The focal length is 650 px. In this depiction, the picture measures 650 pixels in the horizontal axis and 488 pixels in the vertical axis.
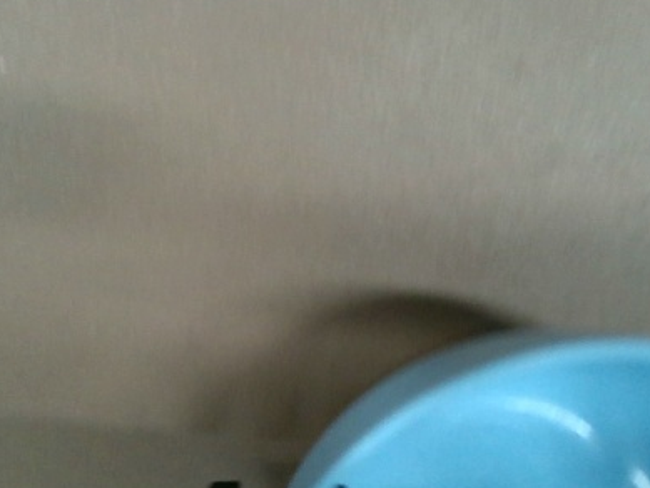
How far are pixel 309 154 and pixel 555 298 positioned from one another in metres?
0.08

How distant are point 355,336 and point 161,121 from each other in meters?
0.07

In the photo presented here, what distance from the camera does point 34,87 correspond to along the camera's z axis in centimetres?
14.8

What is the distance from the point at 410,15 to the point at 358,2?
13 millimetres

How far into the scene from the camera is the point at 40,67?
0.15m

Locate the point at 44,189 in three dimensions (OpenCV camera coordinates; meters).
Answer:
(-0.066, -0.013, 0.151)

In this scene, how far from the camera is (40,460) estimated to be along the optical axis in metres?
0.16

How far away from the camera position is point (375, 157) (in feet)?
0.54

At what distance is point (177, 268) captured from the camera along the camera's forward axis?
16.0 cm

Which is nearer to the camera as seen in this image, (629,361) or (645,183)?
(629,361)

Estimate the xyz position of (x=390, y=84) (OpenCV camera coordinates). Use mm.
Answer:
(16, -38, 161)

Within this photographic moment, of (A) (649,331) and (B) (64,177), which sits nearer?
(B) (64,177)

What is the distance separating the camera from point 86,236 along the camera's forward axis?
15.5cm

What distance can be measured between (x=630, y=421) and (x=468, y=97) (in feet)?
0.32

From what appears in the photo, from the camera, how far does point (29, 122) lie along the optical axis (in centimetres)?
15.0

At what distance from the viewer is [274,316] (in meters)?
0.17

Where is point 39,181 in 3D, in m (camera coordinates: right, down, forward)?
(-0.066, -0.014, 0.151)

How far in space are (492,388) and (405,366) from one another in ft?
0.08

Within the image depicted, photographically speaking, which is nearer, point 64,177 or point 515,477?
point 64,177

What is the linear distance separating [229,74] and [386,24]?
3.9cm

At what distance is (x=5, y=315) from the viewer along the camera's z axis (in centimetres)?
15.4
